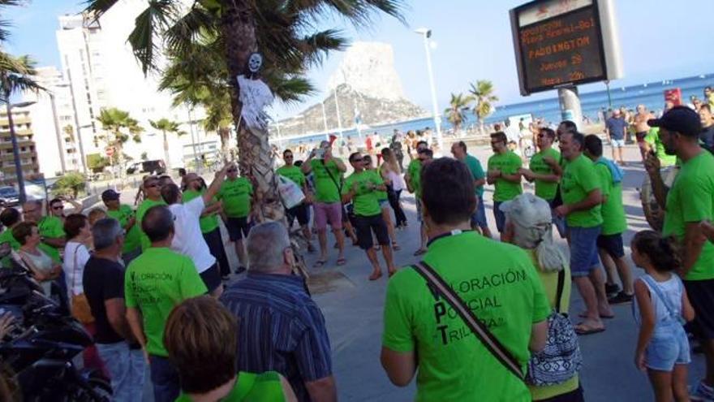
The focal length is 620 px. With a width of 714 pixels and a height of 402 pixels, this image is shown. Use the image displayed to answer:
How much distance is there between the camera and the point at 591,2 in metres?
10.0

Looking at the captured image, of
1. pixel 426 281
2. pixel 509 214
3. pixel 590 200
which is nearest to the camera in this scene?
pixel 426 281

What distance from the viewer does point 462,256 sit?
2137mm

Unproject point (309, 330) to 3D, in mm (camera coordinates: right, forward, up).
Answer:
(-205, 2668, -557)

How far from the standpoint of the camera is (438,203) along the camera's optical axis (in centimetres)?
222

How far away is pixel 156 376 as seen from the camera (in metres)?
3.81

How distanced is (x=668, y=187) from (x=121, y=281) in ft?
12.8

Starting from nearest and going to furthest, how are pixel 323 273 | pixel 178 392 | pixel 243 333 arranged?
pixel 243 333 → pixel 178 392 → pixel 323 273

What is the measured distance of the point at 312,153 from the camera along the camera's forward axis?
11781 millimetres

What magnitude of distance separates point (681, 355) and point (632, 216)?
705 cm

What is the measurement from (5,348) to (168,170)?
159 feet

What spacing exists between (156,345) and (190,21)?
22.9 ft

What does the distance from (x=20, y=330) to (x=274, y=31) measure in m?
6.99

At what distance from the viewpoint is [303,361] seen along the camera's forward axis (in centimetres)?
266

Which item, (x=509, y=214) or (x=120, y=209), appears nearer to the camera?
(x=509, y=214)

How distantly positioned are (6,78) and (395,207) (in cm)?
1101

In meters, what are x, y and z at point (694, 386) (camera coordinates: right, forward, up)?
(2.30, 4.20, -1.26)

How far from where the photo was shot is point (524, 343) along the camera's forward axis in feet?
7.34

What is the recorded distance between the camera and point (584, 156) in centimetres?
572

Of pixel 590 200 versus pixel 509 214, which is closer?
pixel 509 214

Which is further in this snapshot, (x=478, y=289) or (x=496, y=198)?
(x=496, y=198)

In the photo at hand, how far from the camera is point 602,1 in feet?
32.3

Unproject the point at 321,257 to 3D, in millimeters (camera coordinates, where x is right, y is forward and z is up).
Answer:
(-604, 10570, -972)
